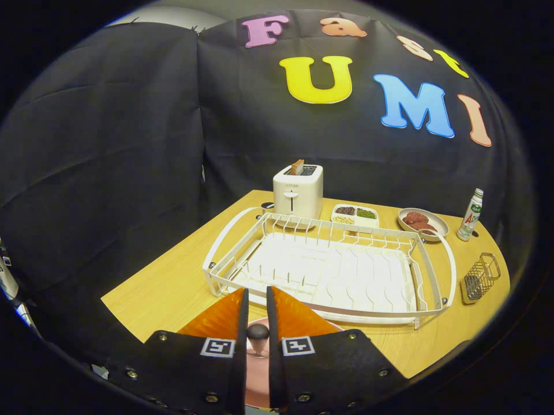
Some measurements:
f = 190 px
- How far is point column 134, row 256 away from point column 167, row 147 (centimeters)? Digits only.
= 57.4
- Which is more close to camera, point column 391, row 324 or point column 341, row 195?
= point column 391, row 324
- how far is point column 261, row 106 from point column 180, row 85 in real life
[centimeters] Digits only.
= 42.2
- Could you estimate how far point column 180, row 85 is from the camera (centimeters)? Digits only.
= 63.0
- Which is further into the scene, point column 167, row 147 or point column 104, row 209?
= point column 167, row 147
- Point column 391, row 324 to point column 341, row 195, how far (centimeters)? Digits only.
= 66.0
